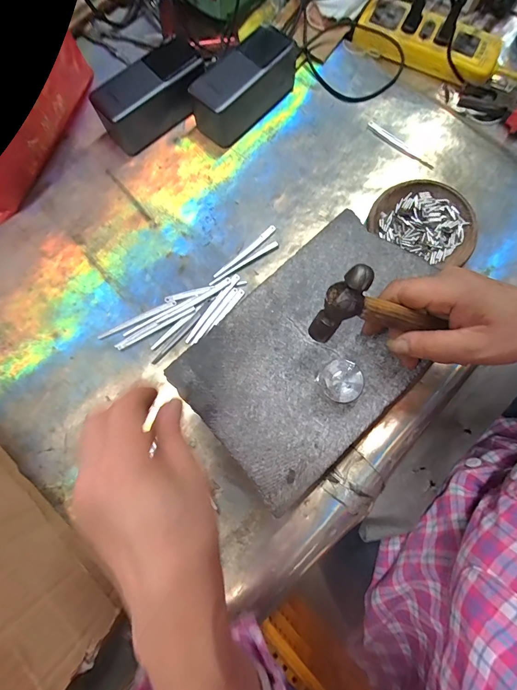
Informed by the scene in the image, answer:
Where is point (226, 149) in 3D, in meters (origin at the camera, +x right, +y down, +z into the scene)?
(-0.039, -0.235, 0.400)

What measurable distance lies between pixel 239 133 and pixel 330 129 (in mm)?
109

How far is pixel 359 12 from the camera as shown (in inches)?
16.52

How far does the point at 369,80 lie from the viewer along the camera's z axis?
41.4cm

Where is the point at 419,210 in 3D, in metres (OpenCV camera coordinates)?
(0.180, -0.150, 0.372)

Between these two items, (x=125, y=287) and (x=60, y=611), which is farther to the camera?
(x=125, y=287)

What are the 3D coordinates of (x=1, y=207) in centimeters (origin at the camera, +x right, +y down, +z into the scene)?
(-29.6, -15.8, 38.3)

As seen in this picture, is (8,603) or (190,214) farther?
(190,214)

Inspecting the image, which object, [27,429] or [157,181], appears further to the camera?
[157,181]

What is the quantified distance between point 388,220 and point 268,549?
35.6 cm

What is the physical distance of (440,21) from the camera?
0.398 metres

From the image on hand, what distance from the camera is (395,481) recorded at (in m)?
0.332

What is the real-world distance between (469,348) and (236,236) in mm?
257

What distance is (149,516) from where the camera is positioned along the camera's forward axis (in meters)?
0.165

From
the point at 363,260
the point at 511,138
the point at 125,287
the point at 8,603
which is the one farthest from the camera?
the point at 511,138

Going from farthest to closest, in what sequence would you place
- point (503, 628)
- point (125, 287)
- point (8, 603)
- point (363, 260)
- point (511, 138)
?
point (511, 138) → point (125, 287) → point (363, 260) → point (8, 603) → point (503, 628)

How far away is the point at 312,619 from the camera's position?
0.644 meters

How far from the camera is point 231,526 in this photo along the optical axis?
31.4 centimetres

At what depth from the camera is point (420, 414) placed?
0.330 metres

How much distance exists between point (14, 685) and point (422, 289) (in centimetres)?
34.1

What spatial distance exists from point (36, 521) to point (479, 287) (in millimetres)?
381

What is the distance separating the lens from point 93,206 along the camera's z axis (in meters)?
0.386

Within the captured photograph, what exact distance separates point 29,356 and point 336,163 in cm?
40.5
